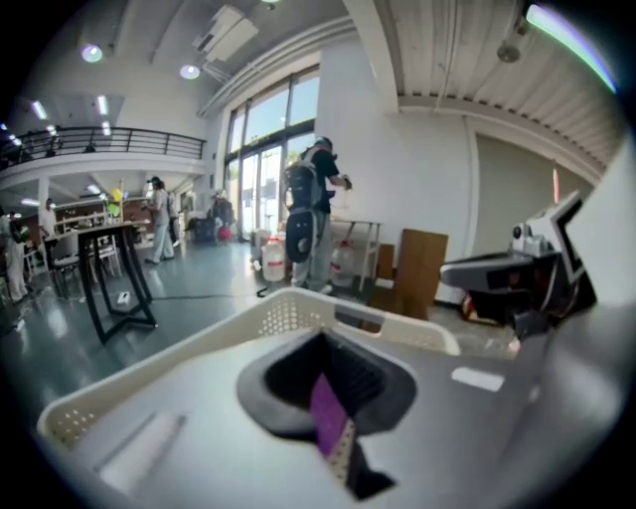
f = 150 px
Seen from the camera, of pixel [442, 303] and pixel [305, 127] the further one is pixel [305, 127].
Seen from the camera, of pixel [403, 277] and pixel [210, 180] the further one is pixel [210, 180].
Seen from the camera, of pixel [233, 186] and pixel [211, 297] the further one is pixel [233, 186].
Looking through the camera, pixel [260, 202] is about 3.2 meters away.
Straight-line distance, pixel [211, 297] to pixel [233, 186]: 3.5 meters.
